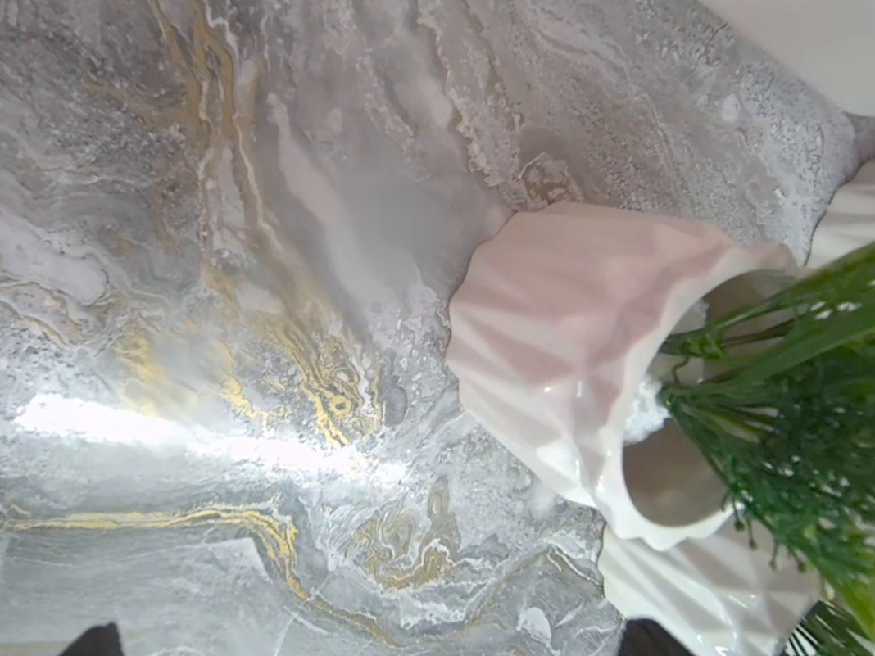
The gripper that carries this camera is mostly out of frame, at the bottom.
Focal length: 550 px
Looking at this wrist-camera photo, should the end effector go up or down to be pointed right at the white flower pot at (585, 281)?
Head up to aim at the white flower pot at (585, 281).

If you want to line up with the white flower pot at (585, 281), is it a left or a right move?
Right, I think.

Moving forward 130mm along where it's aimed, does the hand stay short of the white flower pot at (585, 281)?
No

